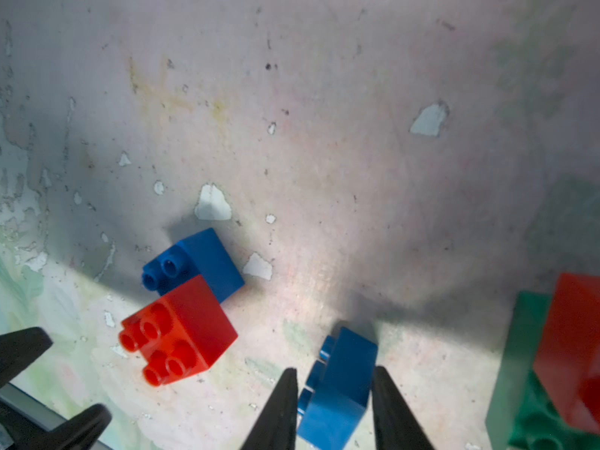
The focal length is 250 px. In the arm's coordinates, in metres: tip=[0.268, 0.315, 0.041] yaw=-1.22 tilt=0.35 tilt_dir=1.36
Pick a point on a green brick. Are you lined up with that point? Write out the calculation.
Green brick: at (524, 422)
Going straight down, the gripper lands at: (328, 374)
Gap right in the picture ≈ 0.067 m
Gap up in the picture ≈ -0.009 m
Picture right, in the arm's axes = (cos(yaw), sin(yaw)) = (cos(-1.22), sin(-1.22)) = (0.344, -0.939)
Picture up, in the arm's axes = (-sin(yaw), cos(yaw)) = (0.939, 0.344)
Move = gap right × picture right + gap up × picture up = 0.067 × (0.344, -0.939) + (-0.009) × (0.939, 0.344) = (0.015, -0.066) m
Target = tip + move = (0.268, 0.315) + (0.015, -0.066) = (0.283, 0.249) m
Length of the move = √(0.015² + (-0.066)²) = 0.068 m
Lined up (within 0.02 m)? 0.068 ≥ 0.02, so no
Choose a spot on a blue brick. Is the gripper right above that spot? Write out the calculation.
Blue brick: at (196, 257)
Going straight down, the gripper lands at: (328, 374)
Gap right in the picture ≈ -0.064 m
Gap up in the picture ≈ 0.033 m
Picture right, in the arm's axes = (cos(yaw), sin(yaw)) = (cos(-1.22), sin(-1.22)) = (0.344, -0.939)
Picture up, in the arm's axes = (-sin(yaw), cos(yaw)) = (0.939, 0.344)
Move = gap right × picture right + gap up × picture up = -0.064 × (0.344, -0.939) + 0.033 × (0.939, 0.344) = (0.009, 0.071) m
Target = tip + move = (0.268, 0.315) + (0.009, 0.071) = (0.277, 0.386) m
Length of the move = √(0.009² + 0.071²) = 0.072 m
Lined up (within 0.02 m)? 0.072 ≥ 0.02, so no
